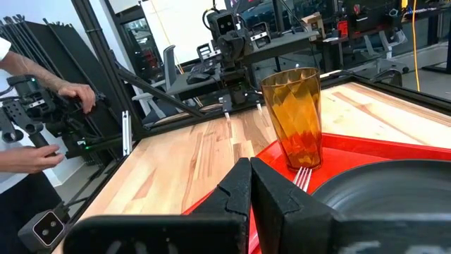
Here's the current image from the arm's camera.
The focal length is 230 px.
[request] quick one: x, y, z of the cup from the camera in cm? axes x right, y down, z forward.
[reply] (8.6, -5.6, 31.2)
